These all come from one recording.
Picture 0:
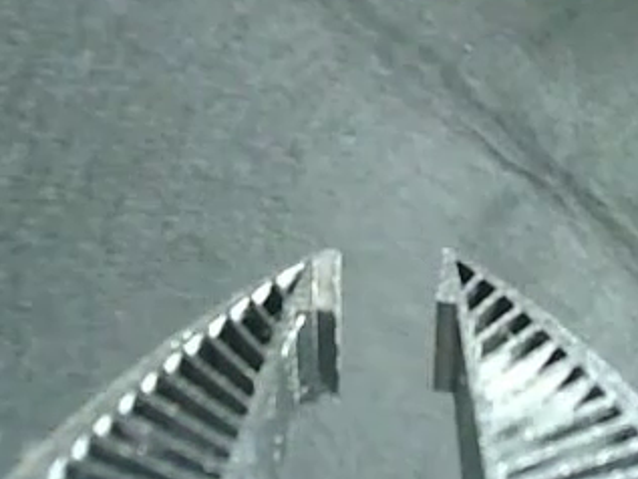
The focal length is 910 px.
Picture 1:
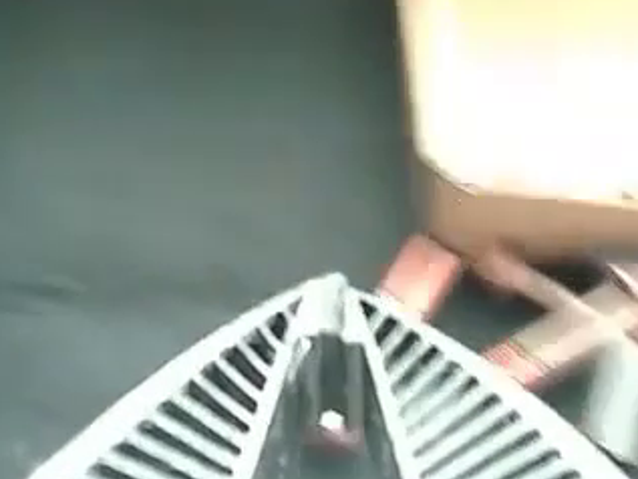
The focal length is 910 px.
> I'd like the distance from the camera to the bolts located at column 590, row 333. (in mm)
252 millimetres
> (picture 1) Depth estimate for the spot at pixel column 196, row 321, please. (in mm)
271 millimetres
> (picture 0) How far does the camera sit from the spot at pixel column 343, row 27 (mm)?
227 millimetres
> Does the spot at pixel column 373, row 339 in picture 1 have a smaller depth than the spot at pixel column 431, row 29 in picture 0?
yes
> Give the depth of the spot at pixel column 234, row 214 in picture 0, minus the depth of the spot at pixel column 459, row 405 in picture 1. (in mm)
97 millimetres
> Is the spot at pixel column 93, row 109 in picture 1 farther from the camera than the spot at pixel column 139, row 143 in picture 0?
yes
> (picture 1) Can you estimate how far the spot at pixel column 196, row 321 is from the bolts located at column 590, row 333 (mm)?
112 millimetres
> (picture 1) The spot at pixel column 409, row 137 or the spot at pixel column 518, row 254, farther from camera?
the spot at pixel column 409, row 137
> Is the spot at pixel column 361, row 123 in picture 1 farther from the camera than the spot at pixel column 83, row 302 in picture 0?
yes
